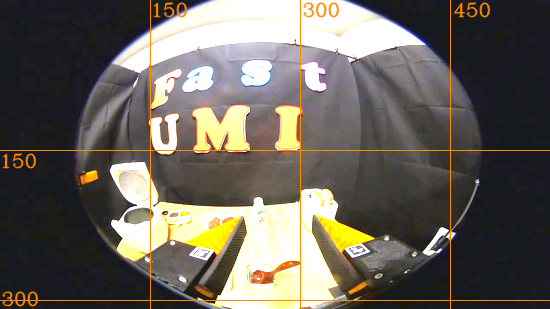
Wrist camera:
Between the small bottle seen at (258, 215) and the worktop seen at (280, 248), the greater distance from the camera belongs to the small bottle.
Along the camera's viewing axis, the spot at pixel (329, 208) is 492 millimeters out.
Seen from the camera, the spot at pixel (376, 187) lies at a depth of 751 millimeters.
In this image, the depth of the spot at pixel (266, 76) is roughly 758 millimeters.
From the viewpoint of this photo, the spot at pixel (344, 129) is 895 millimeters away.
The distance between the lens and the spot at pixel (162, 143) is 727 millimeters.
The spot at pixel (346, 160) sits 933 millimeters from the camera.
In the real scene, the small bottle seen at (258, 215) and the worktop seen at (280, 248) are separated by 189 millimeters, point to point.
